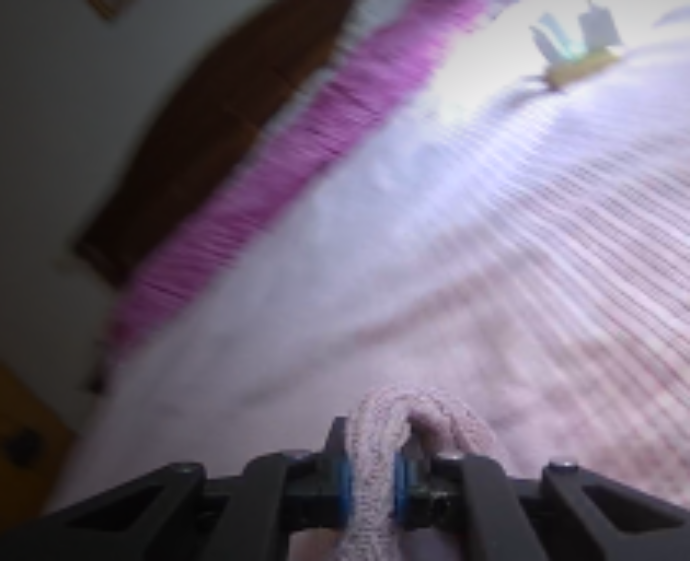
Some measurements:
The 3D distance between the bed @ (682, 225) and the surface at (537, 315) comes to 3.4 in.
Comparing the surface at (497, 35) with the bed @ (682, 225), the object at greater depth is the surface at (497, 35).
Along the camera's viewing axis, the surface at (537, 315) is 9.4 in out.
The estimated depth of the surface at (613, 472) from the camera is 5.7 in.
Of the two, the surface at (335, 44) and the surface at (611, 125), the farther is the surface at (335, 44).
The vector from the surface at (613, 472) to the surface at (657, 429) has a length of 0.8 in.
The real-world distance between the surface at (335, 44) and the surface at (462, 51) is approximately 29.3 in.
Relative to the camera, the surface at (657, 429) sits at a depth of 5.6 in.
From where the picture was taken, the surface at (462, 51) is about 50.5 in away.
